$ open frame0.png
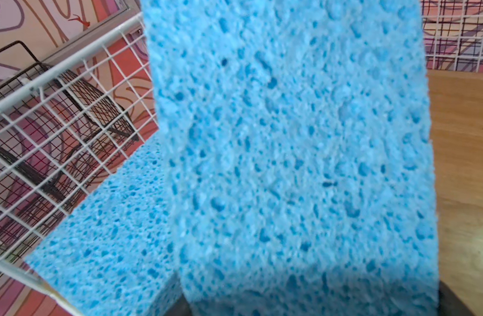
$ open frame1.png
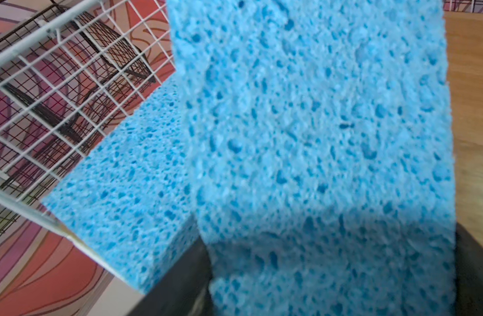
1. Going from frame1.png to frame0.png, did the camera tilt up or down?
Up
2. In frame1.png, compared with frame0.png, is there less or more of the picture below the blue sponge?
More
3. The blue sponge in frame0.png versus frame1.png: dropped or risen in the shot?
Dropped
